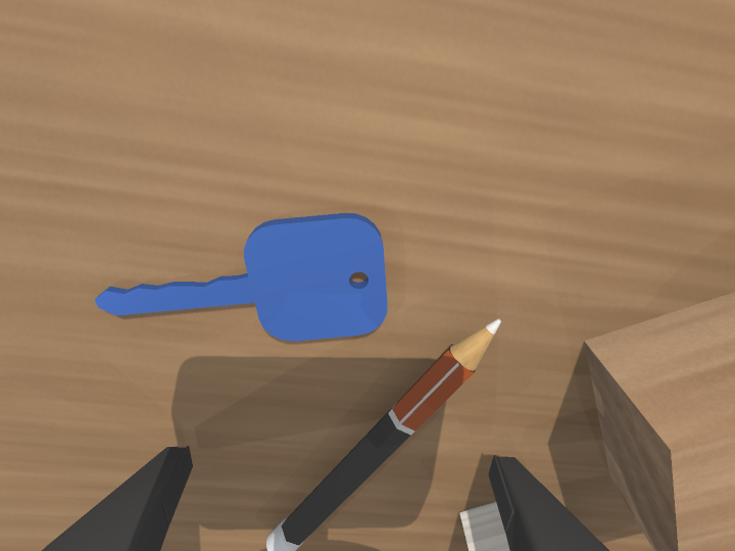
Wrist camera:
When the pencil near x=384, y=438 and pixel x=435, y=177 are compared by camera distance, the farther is the pencil near x=384, y=438.
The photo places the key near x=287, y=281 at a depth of 8.8cm.
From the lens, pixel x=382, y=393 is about 10.8cm away.
